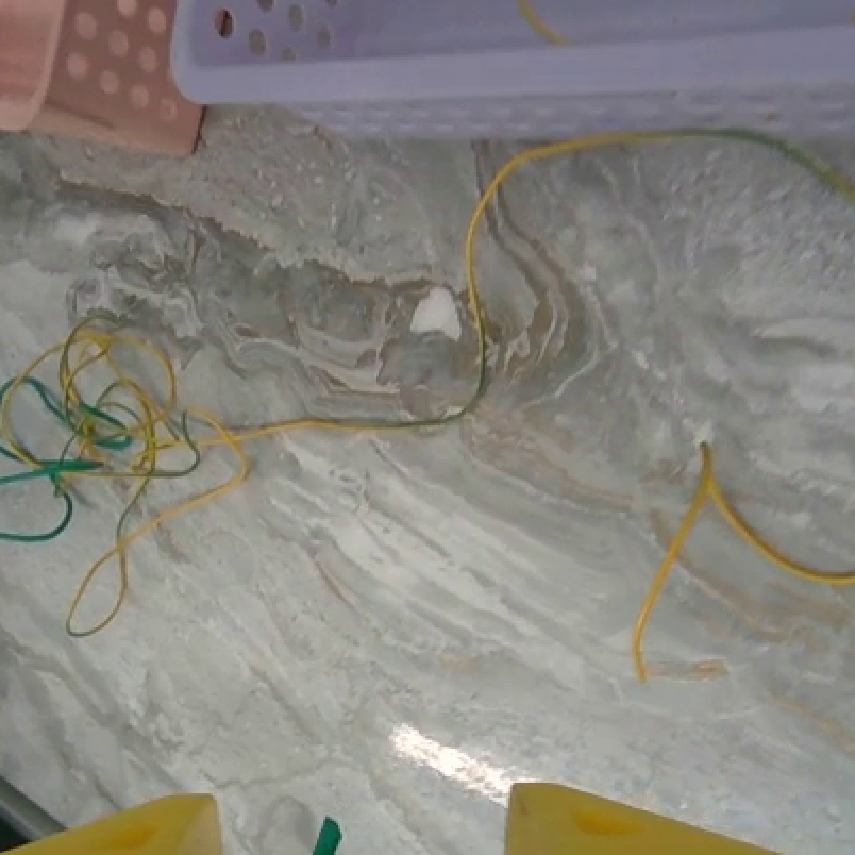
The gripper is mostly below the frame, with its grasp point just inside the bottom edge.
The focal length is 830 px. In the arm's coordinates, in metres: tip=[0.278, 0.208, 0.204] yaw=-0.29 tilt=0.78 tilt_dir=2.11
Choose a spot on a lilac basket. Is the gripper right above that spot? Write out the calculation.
Lilac basket: at (420, 69)
Going straight down, the gripper lands at: (737, 649)
Error right in the image ≈ -0.050 m
Error up in the image ≈ 0.154 m
Image right, in the arm's axes = (cos(yaw), sin(yaw)) = (cos(-0.29), sin(-0.29)) = (0.958, -0.286)
Image up, in the arm's axes = (-sin(yaw), cos(yaw)) = (0.286, 0.958)
Move = error right × image right + error up × image up = -0.050 × (0.958, -0.286) + 0.154 × (0.286, 0.958) = (-0.004, 0.162) m
New position = tip + move = (0.278, 0.208) + (-0.004, 0.162) = (0.274, 0.370) m
Length of the move = √((-0.004)² + 0.162²) = 0.162 m
Lined up (within 0.02 m)? 0.162 ≥ 0.02, so no
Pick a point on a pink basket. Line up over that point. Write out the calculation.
Pink basket: at (79, 69)
Going straight down, the gripper lands at: (737, 649)
Error right in the image ≈ -0.204 m
Error up in the image ≈ 0.217 m
Image right, in the arm's axes = (cos(yaw), sin(yaw)) = (cos(-0.29), sin(-0.29)) = (0.958, -0.286)
Image up, in the arm's axes = (-sin(yaw), cos(yaw)) = (0.286, 0.958)
Move = error right × image right + error up × image up = -0.204 × (0.958, -0.286) + 0.217 × (0.286, 0.958) = (-0.133, 0.266) m
New position = tip + move = (0.278, 0.208) + (-0.133, 0.266) = (0.145, 0.474) m
Length of the move = √((-0.133)² + 0.266²) = 0.297 m
Lined up before the move (within 0.02 m)? 0.297 ≥ 0.02, so no
